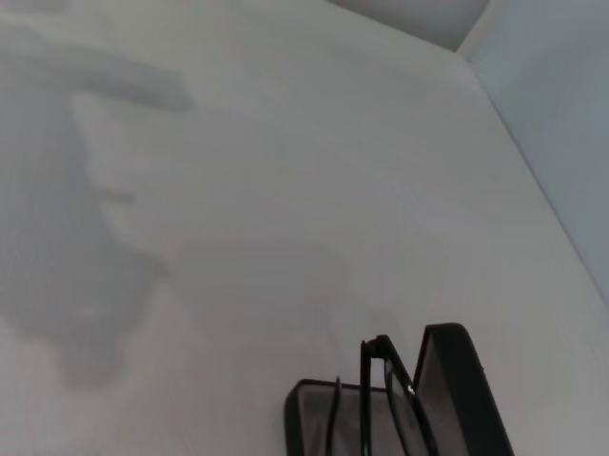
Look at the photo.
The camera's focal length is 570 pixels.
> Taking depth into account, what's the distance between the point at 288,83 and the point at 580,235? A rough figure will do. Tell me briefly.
The distance is about 31 cm.
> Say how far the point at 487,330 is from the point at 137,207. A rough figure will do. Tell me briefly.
About 25 cm, straight-line.
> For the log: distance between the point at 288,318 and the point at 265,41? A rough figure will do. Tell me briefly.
Roughly 32 cm.
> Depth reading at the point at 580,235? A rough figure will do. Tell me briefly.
Maybe 56 cm.
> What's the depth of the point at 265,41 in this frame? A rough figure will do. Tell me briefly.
Roughly 56 cm.
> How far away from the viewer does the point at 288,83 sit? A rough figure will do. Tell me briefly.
Close to 52 cm.
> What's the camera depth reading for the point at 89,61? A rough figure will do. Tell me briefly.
It's about 42 cm away.
